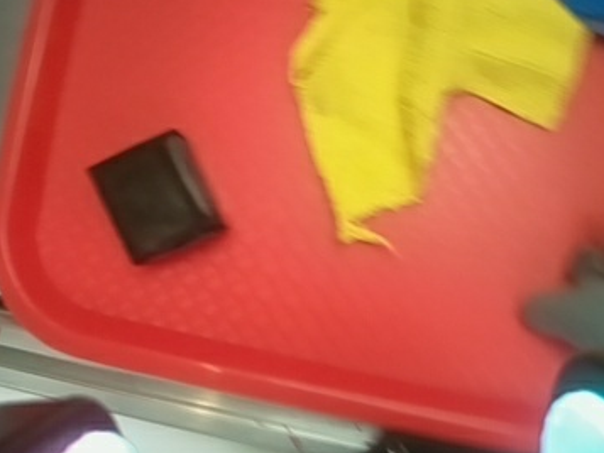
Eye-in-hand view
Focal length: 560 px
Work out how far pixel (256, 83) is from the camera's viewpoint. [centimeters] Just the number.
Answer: 25.6
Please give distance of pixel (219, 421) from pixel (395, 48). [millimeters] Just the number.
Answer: 179
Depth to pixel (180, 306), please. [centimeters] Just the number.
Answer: 25.4
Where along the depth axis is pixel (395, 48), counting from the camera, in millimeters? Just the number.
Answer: 235
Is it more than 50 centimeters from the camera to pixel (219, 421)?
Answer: Nope
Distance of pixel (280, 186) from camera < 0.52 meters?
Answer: Yep
